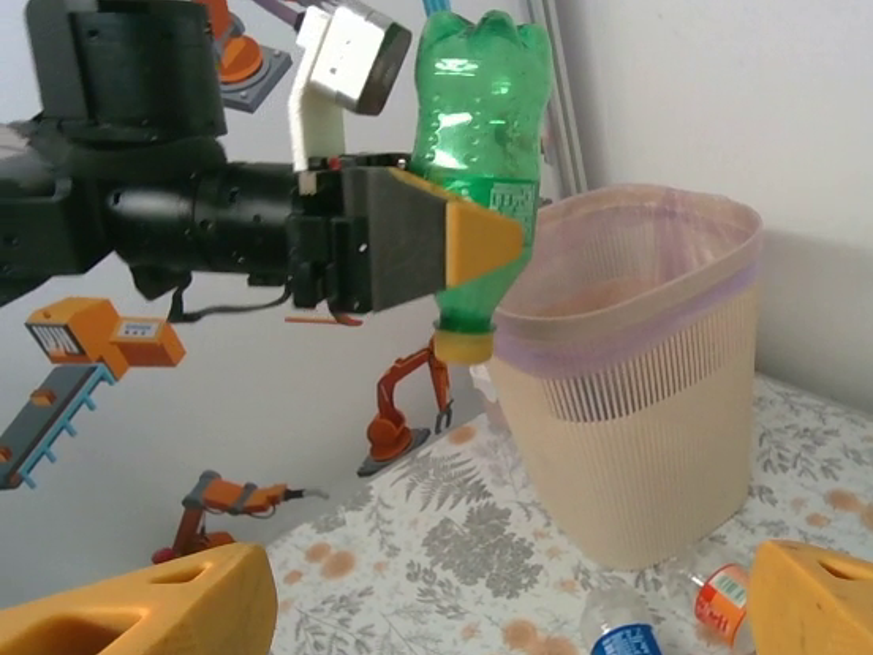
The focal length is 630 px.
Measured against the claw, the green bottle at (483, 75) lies left.
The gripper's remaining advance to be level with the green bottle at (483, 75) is 9 in.
